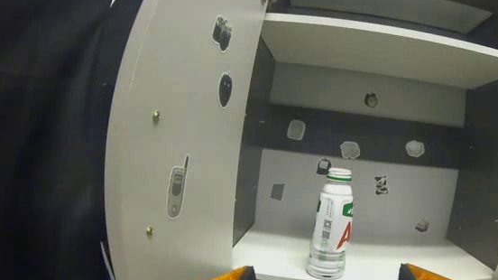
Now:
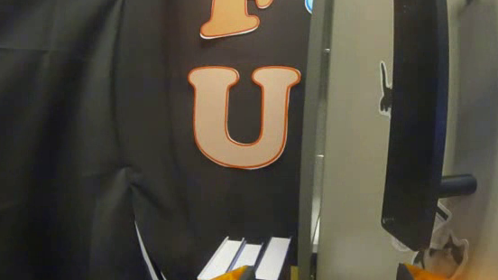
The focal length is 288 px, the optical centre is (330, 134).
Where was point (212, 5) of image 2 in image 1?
hidden
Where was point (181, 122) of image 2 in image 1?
hidden
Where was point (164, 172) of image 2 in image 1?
hidden
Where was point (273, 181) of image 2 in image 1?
hidden
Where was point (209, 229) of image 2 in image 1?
hidden
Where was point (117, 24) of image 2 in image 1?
[96, 52]
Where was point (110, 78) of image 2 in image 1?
[87, 101]
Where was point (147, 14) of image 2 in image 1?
[123, 44]
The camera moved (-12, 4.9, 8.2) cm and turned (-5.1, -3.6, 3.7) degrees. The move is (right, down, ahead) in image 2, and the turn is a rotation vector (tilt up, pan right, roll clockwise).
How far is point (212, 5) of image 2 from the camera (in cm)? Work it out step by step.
Match in image 1: hidden, so can't triangulate
Depth by eye ≈ 72.8 cm
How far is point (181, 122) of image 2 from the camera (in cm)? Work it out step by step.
Match in image 1: hidden, so can't triangulate
Depth by eye ≈ 74.9 cm
